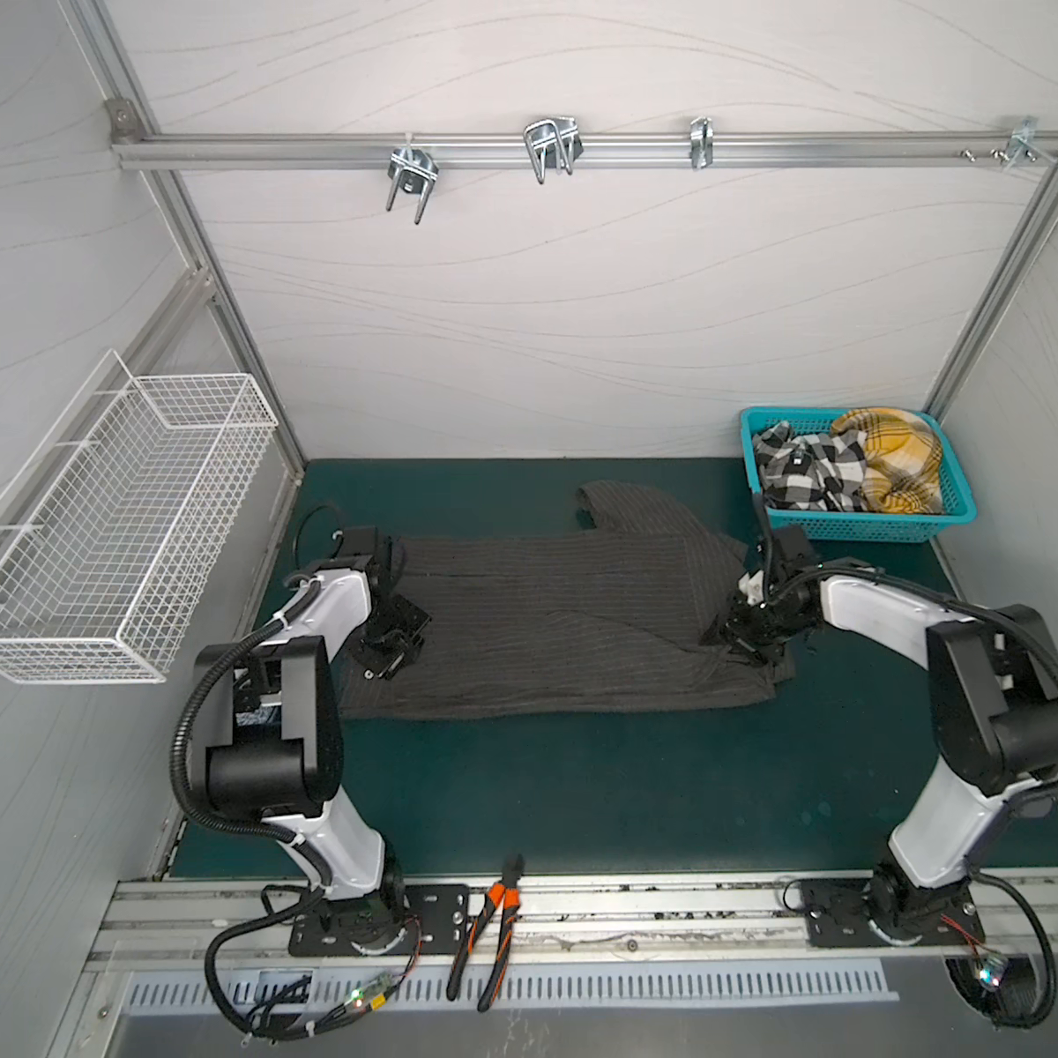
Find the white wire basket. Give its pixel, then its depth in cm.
(114, 531), 72.0 cm
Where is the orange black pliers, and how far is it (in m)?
(505, 890), 0.759 m
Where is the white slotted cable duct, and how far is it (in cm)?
(696, 982), 71.4 cm
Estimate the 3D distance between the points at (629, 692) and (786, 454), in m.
0.506
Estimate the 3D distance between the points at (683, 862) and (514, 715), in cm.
28.9
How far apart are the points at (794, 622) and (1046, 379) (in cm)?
53.5
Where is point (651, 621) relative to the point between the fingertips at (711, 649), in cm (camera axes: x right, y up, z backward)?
-8.2, 3.2, -6.1
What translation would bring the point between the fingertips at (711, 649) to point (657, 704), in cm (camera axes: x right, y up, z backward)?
-8.4, -7.1, 3.9
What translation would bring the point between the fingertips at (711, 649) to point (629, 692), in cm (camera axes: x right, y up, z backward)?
-12.2, -5.6, 2.9
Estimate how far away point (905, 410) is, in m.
1.156
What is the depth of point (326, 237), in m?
0.942
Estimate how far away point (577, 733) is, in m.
0.900
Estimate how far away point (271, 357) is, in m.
1.094
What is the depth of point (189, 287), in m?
0.920
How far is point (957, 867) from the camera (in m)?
0.619
